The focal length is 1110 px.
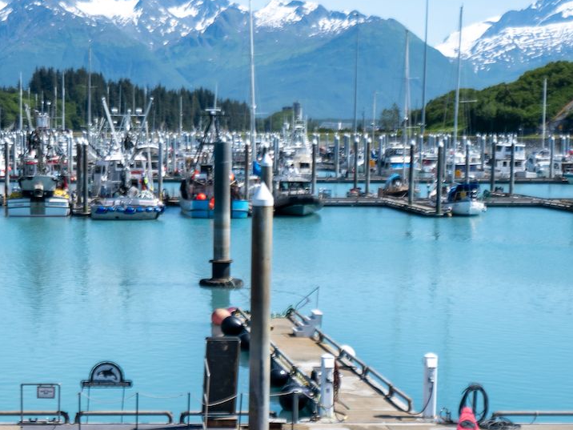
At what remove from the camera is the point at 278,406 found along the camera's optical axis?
2733 centimetres

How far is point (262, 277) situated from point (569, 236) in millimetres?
65587

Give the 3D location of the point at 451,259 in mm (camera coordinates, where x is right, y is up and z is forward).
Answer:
(9242, -2575, 65728)

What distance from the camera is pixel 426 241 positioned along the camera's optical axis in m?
75.9

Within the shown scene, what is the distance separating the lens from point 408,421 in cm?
2306

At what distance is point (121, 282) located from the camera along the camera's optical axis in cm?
5114

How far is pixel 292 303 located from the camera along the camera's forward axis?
45.6 metres

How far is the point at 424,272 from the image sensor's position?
193 ft

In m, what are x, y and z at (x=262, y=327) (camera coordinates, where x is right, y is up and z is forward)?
(-0.39, -1.86, 18.42)

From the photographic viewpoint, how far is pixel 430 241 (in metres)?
76.0

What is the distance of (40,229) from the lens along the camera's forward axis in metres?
77.7

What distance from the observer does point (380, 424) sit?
74.4 ft

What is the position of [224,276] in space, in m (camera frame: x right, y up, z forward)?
(-2.78, -2.76, 50.16)

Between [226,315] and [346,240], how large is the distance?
42.9 m
